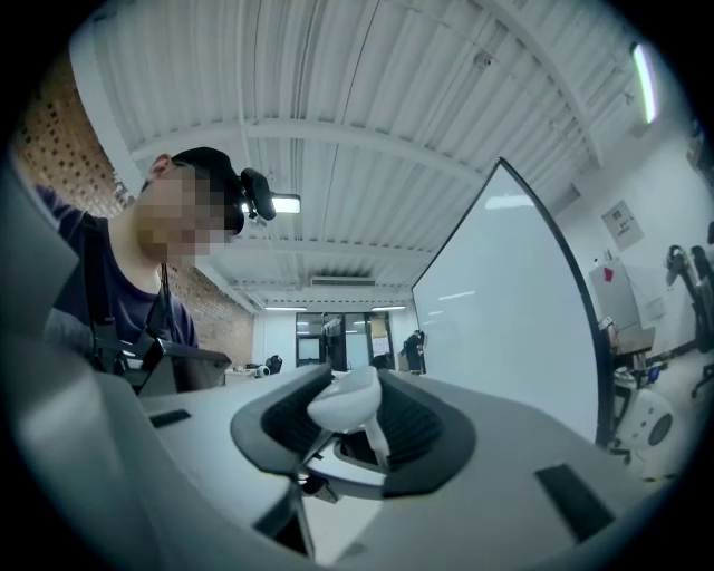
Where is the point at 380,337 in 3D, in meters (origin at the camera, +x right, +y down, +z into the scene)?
(0.811, 1.740, 5.142)

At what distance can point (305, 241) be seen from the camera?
2.62m

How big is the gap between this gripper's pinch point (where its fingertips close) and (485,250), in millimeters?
699

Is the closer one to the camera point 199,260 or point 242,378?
point 199,260

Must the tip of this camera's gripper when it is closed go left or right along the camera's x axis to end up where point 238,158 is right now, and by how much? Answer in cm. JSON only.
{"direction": "left", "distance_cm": 114.8}

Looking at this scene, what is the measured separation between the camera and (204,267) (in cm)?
236.3

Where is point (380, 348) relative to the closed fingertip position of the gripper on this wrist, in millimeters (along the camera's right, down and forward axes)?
(814, 2029, 4948)

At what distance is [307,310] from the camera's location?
16.532 ft

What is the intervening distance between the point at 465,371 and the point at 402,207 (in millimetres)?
2049

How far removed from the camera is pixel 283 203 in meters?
1.39

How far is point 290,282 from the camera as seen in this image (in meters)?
3.93

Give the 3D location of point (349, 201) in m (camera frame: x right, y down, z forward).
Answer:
(-0.070, -1.013, 1.975)

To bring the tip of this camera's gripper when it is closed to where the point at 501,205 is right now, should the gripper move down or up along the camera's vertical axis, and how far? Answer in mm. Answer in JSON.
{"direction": "up", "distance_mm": 313}

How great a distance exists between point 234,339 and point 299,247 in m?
3.01

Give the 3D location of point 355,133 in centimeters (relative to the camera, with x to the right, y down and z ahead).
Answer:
(0.0, -123.0, 111.8)

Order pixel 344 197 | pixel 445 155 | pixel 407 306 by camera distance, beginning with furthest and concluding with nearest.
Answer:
pixel 407 306 > pixel 344 197 > pixel 445 155

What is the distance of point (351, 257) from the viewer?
3.25 meters

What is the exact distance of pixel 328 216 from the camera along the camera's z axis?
220.1 cm

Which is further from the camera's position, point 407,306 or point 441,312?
point 407,306

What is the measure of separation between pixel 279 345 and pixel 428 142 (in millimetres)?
5602

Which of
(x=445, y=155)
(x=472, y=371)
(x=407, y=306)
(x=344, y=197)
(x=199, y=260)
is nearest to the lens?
(x=472, y=371)

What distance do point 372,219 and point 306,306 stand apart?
363.7cm

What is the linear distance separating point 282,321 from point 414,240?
436.8 cm

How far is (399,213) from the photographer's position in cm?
222.4

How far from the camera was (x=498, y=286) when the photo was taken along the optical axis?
0.50 m

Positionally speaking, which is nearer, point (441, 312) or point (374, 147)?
point (441, 312)

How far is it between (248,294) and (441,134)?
16.005 ft
